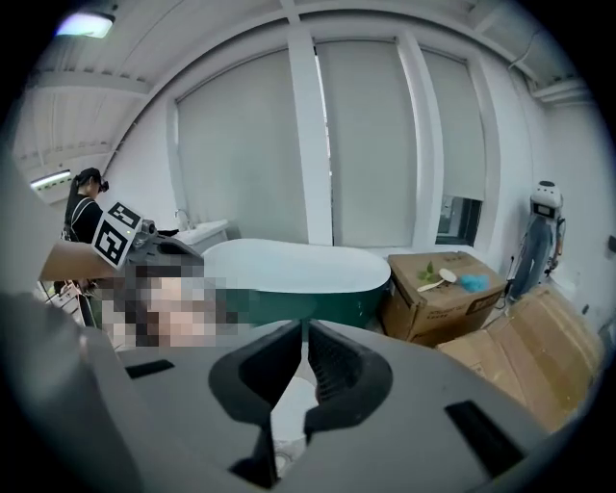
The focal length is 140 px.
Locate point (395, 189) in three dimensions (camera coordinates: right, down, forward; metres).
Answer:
(0.766, -0.504, 1.093)

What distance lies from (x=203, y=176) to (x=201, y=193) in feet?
0.637

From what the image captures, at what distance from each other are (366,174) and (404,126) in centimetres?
56.2

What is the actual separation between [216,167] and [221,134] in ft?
1.151

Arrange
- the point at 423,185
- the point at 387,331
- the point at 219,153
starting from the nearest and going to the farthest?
the point at 387,331
the point at 423,185
the point at 219,153

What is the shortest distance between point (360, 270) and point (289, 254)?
1.987 ft

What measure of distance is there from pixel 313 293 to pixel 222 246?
870 mm

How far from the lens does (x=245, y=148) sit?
3.887 feet

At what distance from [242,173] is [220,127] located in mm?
584

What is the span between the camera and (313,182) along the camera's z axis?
109.4 cm

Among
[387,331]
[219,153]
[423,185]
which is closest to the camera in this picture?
[387,331]

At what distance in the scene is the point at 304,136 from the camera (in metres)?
0.964

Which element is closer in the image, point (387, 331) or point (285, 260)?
point (387, 331)

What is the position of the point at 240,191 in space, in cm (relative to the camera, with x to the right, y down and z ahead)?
(-67.6, -57.9, 136.2)

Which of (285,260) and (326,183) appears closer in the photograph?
(326,183)

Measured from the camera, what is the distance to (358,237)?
131.8 cm

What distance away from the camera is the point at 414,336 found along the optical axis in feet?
1.932

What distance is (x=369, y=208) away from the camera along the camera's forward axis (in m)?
1.201

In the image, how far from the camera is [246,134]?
112.6cm

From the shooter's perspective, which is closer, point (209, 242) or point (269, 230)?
point (209, 242)

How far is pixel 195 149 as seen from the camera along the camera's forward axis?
123.9 centimetres

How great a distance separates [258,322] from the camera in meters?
0.797

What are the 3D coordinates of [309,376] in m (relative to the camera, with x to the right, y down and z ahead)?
(0.020, 0.784, 0.711)
